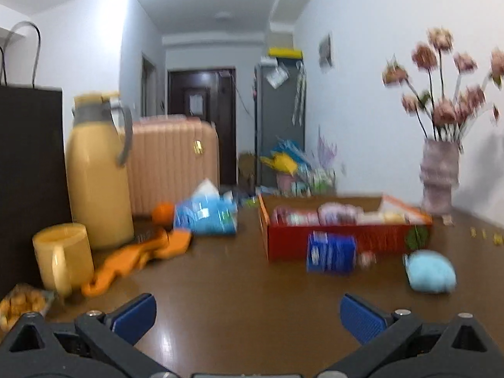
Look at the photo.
The blue tissue pack at pixel (x=331, y=252) — how wide is it in reality?
Answer:
7.6 centimetres
Where along the depth axis is the cardboard box at pixel (x=285, y=243), counting from the camera?
Answer:
47.9 centimetres
Along the viewing direction, how far away is the blue tissue pack at pixel (x=331, y=252)?
Answer:
43.7 centimetres
